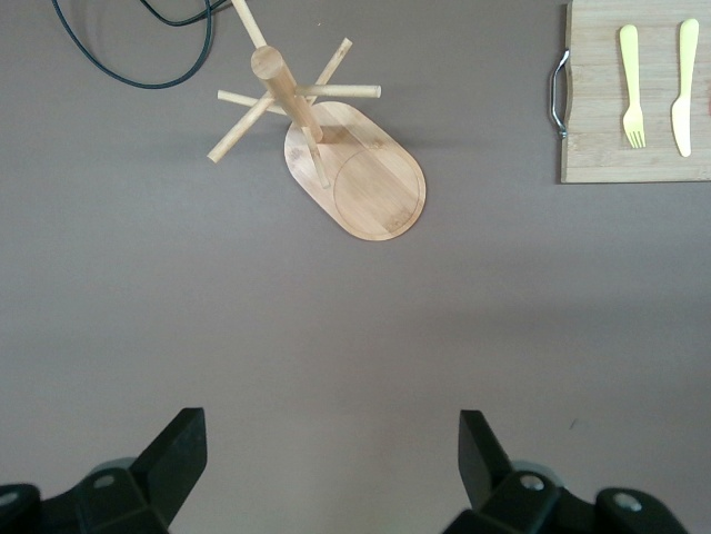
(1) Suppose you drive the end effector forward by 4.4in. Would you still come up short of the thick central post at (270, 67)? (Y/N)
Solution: Y
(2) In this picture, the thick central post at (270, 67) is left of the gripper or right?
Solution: Left
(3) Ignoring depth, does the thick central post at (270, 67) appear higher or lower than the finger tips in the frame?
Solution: Higher
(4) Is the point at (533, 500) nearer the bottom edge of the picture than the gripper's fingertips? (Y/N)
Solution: Y
